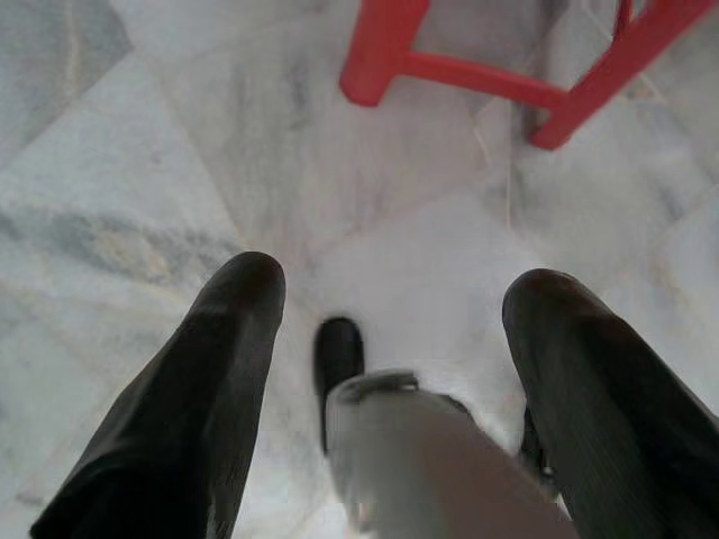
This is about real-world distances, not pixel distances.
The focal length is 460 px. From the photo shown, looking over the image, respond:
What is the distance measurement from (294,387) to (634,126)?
624 millimetres

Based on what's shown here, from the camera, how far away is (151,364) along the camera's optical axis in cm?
6.5

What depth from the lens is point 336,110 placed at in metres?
0.639

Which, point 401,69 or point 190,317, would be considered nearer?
point 190,317

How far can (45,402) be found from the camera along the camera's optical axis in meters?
0.583

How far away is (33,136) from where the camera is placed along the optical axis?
618mm

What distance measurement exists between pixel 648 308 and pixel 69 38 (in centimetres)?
91.4

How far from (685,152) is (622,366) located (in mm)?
778

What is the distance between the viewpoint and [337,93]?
0.640 metres

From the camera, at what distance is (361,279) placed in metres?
0.623

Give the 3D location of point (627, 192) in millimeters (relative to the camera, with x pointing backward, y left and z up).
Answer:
(-667, -391, 108)

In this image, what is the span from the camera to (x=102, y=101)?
62.5cm

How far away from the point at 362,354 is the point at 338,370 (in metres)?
0.043

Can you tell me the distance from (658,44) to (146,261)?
629 millimetres

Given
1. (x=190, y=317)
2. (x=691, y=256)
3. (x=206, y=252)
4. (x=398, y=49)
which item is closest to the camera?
(x=190, y=317)

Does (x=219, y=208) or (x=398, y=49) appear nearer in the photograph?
(x=398, y=49)

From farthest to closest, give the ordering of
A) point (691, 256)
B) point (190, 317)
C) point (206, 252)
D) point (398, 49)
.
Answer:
point (691, 256), point (206, 252), point (398, 49), point (190, 317)

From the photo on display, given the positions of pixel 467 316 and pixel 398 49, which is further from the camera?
pixel 467 316

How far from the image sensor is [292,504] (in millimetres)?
604

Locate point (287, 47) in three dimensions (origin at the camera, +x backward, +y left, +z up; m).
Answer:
(-0.639, 0.108, 0.309)

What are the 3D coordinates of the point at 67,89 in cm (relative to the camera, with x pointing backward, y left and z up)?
(-62.4, 41.0, 24.4)

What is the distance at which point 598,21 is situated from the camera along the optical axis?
67.5cm

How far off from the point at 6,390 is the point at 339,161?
531 mm
